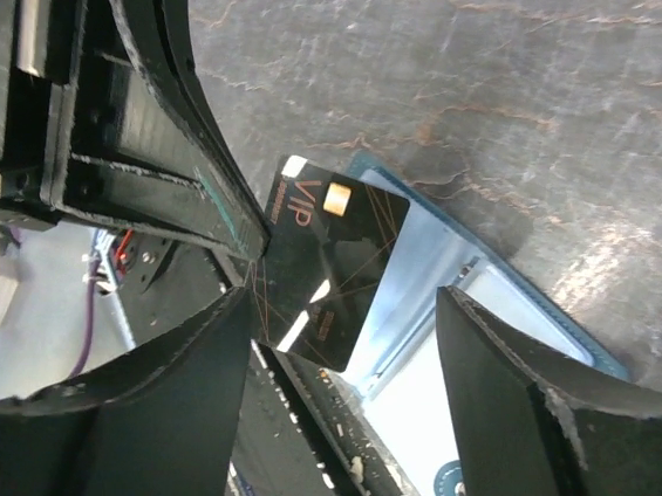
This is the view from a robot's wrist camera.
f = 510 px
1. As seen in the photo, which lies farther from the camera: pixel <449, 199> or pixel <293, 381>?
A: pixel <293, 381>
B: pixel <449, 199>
A
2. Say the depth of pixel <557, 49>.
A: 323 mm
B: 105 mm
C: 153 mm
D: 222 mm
D
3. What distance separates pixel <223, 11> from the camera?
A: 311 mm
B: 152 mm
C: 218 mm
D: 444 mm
D
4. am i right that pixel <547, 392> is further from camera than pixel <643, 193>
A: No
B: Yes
A
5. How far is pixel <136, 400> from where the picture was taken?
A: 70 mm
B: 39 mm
A
